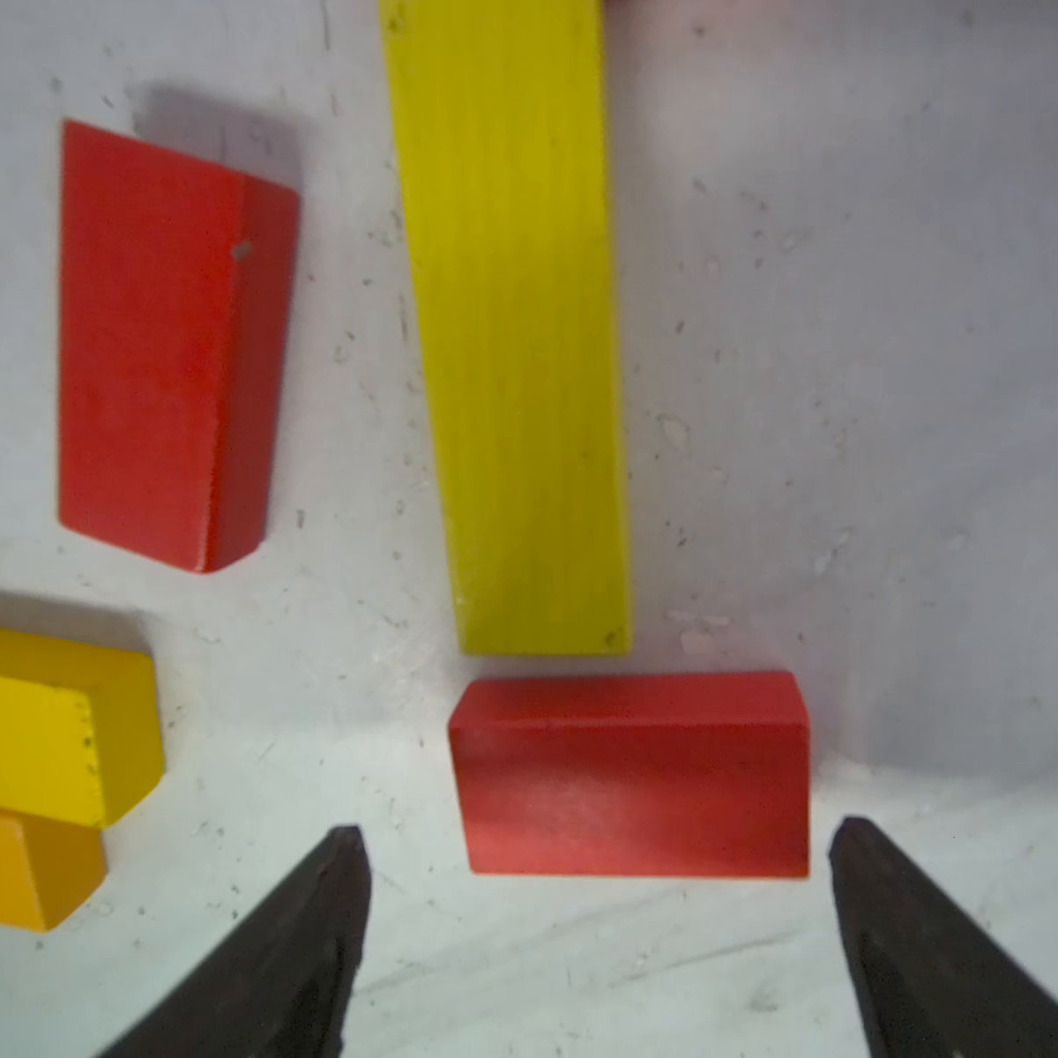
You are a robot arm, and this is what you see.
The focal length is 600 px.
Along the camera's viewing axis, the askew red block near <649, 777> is 10.0 centimetres out.
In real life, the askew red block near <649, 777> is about 6.0 centimetres long.
